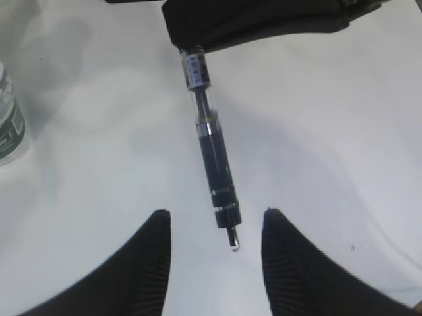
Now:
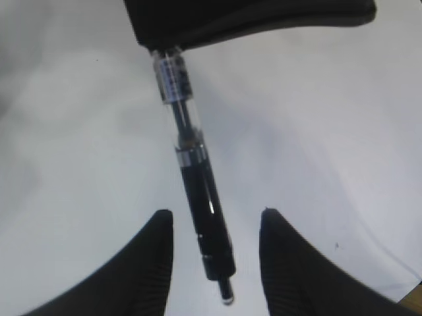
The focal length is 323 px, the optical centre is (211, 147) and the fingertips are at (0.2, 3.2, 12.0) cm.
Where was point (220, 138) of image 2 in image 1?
[236, 144]
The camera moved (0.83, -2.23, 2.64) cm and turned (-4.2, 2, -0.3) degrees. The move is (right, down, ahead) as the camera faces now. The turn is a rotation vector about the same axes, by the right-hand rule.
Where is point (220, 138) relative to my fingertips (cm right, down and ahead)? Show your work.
Match in image 1: (236, 144)
Lens distortion: small
With the camera's turn undone = (236, 144) rotated by (4.2, -2, 0.3) degrees = (225, 120)
Disparity in y = 120 - 138 = -18 px
Pixels from centre = 120 - 147 = -27 px
Depth = (focal length * move down - pixels from centre * move ahead) / disparity = (323 * (-2.23) - (-27) * 2.64) / (-18) = (-720.29 - (-71.28)) / (-18) = -649.01 / (-18) = 36.1 cm
Right of the camera = (x - centre x) * depth / focal length = (220 - 211) * 36.1 / 323 = 1.0 cm
Down from the camera = (y - centre y) * depth / focal length = (138 - 147) * 36.1 / 323 = -1.0 cm
From the fingertips = (right, down, depth) - fingertips = (1.0, -1.0, 36.1) - (0.2, 3.2, 12.0) = (0.8, -4.2, 24.1) cm
Between the fingers? no
